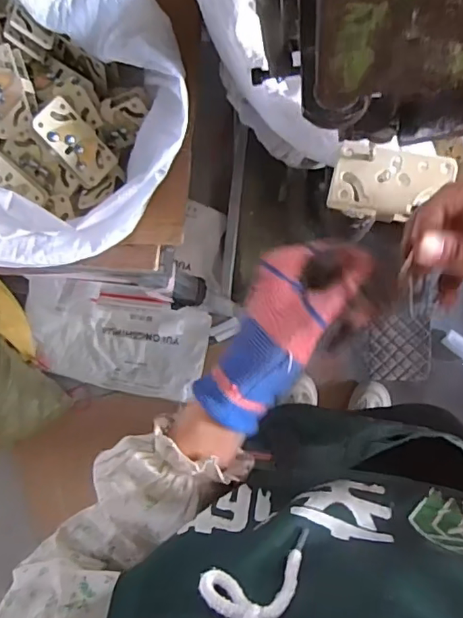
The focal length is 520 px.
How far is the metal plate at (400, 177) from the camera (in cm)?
34.5
